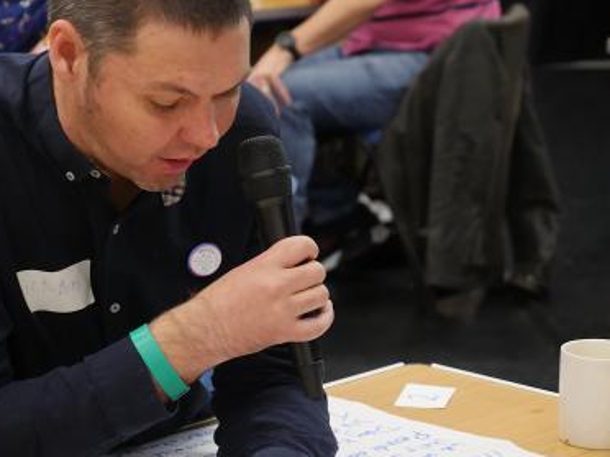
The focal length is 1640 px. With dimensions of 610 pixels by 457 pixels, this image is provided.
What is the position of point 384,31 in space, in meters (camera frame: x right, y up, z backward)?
(0.23, 0.57, -4.81)

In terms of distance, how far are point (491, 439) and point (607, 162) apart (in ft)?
16.5

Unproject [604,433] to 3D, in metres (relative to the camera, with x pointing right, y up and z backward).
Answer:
(0.31, -0.22, -1.75)

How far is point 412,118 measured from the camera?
4504 millimetres

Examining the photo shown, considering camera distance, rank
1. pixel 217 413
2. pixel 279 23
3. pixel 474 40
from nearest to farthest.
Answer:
pixel 217 413 < pixel 474 40 < pixel 279 23

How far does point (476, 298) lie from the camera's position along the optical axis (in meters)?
4.68

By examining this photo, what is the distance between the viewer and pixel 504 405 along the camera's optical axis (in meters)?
1.88

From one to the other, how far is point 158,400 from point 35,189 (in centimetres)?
30

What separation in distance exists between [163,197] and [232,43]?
255mm

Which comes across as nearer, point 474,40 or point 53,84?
point 53,84

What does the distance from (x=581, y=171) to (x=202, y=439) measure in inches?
192

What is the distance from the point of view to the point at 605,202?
6015 mm

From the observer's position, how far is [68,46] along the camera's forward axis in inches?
64.6

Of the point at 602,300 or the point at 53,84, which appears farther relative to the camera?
the point at 602,300

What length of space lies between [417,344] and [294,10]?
4.27 feet

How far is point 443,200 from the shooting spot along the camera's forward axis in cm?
447

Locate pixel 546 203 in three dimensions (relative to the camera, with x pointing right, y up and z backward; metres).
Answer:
(0.68, 0.07, -4.65)

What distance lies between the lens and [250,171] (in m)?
1.63

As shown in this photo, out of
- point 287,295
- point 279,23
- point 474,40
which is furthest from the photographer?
point 279,23

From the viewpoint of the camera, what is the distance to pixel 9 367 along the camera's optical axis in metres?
1.66

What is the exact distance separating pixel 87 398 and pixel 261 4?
3812mm

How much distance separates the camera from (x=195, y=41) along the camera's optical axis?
61.4 inches
